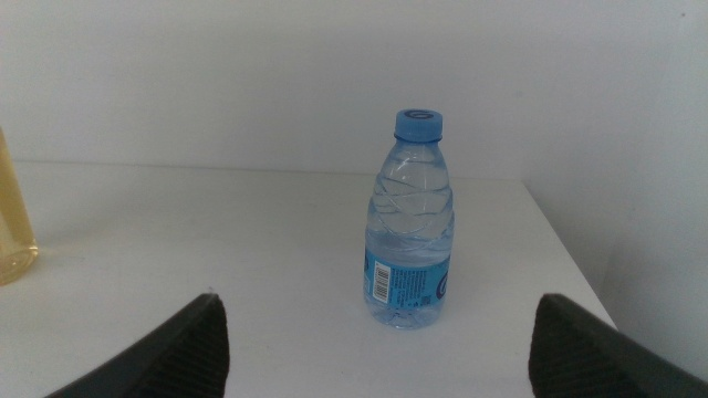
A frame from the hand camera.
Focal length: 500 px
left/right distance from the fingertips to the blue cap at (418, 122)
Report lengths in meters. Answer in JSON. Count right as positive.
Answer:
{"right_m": 0.036}
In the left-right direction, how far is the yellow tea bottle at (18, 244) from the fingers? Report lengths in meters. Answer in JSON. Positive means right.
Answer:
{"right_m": -0.294}
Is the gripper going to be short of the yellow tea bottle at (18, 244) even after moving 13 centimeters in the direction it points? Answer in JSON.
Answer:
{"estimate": true}
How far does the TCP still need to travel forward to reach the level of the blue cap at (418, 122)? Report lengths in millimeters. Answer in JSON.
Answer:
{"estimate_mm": 225}
